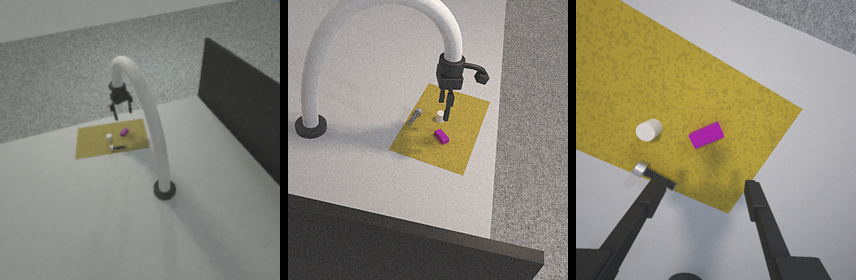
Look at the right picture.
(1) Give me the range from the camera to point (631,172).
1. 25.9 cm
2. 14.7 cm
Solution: 1
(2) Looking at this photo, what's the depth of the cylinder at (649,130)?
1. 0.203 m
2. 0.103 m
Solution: 1
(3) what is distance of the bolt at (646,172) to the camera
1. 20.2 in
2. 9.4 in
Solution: 2
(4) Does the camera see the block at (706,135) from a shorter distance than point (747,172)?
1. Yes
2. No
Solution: 1
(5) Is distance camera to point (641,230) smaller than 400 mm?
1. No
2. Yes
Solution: 2
